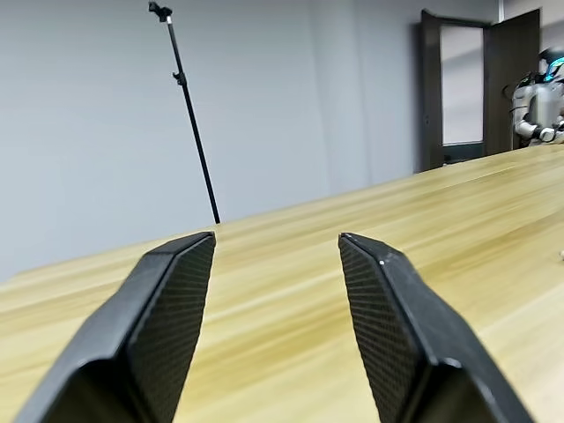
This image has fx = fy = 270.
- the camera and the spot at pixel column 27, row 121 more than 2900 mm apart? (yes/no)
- No
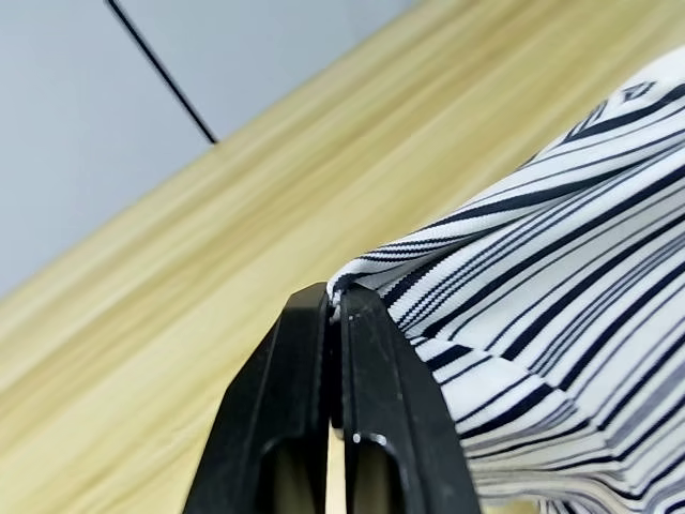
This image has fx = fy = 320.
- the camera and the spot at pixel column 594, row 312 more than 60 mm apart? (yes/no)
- Yes
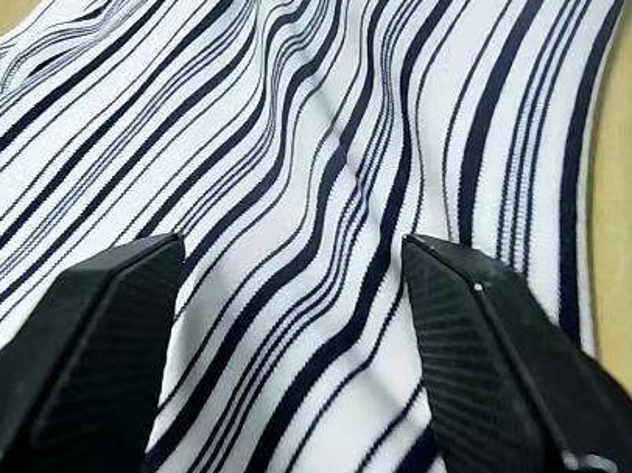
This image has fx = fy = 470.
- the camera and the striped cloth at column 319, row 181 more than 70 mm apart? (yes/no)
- Yes
